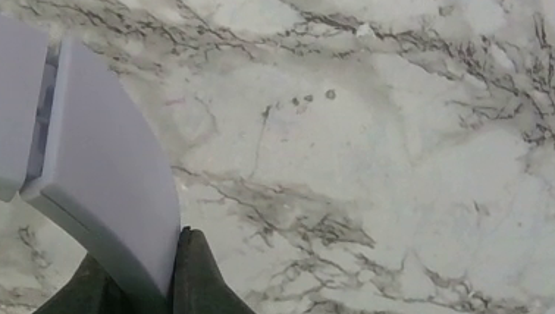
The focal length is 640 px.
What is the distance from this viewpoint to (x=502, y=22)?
1.177ft

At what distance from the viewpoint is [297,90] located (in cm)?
34.7

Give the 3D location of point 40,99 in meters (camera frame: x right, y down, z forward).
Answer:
(-0.034, -0.008, 0.088)

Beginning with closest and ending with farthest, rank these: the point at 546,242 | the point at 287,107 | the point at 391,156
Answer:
the point at 287,107 → the point at 391,156 → the point at 546,242

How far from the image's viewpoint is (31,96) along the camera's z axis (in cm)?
8.5

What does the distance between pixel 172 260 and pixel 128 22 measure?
8.71 inches

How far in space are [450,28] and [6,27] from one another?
0.297 meters

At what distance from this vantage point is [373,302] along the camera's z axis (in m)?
0.413

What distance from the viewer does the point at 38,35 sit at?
93mm

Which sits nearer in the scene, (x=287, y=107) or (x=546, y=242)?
(x=287, y=107)

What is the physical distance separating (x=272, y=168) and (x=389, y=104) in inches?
2.86

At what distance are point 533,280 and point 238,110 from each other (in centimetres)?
22.9

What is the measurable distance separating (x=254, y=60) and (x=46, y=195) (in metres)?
0.261

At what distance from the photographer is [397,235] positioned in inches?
15.64

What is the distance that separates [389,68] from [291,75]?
5.4 centimetres

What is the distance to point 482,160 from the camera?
15.35 inches

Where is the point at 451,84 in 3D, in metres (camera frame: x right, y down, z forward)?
(0.093, -0.040, 0.366)

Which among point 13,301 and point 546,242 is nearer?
point 13,301

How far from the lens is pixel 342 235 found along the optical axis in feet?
1.276

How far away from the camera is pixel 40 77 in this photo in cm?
8.8

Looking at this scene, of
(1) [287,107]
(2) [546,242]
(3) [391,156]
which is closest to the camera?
(1) [287,107]

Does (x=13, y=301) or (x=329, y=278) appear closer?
(x=13, y=301)

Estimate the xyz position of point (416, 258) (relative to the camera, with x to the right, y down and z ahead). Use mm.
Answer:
(83, 63, 407)
